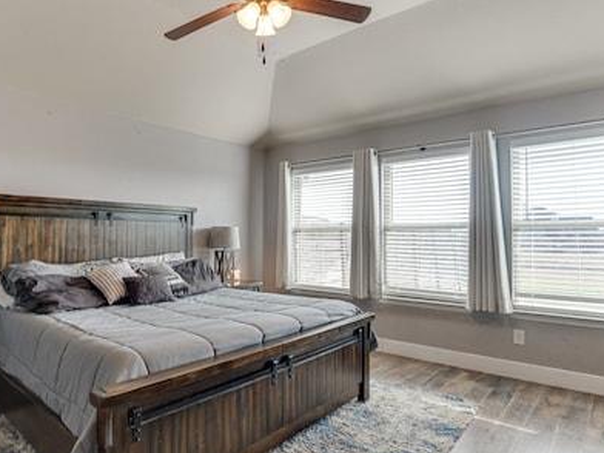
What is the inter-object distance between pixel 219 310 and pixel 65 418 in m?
1.21

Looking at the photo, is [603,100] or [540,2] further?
[603,100]

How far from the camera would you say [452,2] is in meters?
3.19

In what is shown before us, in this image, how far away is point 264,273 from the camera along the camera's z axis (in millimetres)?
5647

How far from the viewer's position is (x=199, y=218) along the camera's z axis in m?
4.88

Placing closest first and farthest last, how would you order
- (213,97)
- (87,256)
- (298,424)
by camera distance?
(298,424), (87,256), (213,97)

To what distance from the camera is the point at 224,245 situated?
470cm

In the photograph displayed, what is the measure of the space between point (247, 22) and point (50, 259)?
2.64m

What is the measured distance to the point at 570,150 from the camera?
12.4 ft

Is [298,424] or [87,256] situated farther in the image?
[87,256]

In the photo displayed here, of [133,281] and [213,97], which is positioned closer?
[133,281]

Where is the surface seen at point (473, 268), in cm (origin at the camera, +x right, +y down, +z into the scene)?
(155, 39, 403)

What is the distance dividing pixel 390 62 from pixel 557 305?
8.42ft

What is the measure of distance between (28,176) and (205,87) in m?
1.88

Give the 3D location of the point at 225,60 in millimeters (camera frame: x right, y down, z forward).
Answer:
(-761, -1605, 3940)

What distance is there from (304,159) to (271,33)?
3.18 meters

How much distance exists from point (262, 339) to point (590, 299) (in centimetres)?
289

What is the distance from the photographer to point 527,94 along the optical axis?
3.86 metres

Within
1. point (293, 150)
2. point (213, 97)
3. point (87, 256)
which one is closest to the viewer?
point (87, 256)

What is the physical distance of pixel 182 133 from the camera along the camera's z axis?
462 centimetres

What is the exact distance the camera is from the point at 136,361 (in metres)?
1.70

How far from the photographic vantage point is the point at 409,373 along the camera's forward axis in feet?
12.9

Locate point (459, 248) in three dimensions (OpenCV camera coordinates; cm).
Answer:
(152, 22, 427)
